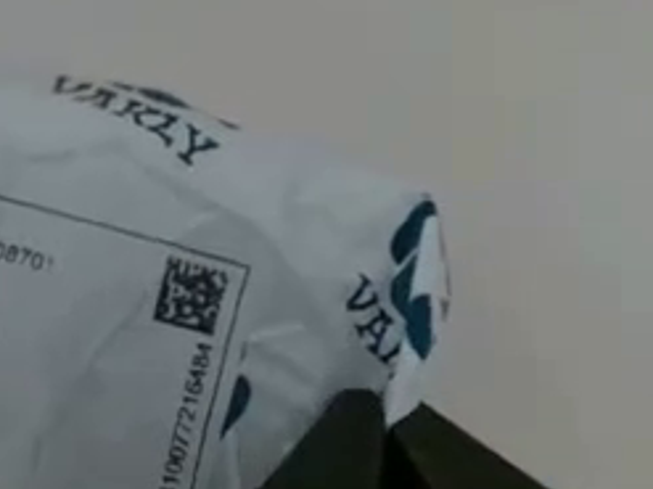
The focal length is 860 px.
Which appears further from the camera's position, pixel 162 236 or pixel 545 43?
pixel 545 43

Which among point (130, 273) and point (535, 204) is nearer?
point (130, 273)

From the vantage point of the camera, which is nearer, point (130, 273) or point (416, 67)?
point (130, 273)

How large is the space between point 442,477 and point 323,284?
0.046 meters

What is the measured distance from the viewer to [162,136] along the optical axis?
0.122m

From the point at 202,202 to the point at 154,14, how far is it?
45 mm

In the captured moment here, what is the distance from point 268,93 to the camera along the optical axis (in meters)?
0.154

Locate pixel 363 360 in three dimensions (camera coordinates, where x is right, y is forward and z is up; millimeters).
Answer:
(5, 118, -16)

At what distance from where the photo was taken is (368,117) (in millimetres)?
159

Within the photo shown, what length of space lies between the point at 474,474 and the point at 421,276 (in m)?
0.047

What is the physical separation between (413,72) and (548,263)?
0.045 metres

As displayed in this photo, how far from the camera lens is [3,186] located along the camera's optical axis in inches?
4.57

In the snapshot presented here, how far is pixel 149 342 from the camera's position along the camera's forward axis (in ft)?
0.384

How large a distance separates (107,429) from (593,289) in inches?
4.03

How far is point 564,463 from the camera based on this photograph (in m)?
0.167

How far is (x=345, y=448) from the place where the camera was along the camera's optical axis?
3.33 inches

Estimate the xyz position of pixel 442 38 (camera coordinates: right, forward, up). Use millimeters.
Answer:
(22, 165, 39)

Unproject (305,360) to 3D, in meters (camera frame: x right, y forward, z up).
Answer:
(-0.003, 0.118, -0.016)

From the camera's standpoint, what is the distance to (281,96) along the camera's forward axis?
6.09 inches

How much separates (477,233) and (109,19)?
7.7 centimetres

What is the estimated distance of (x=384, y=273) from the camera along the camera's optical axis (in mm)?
122
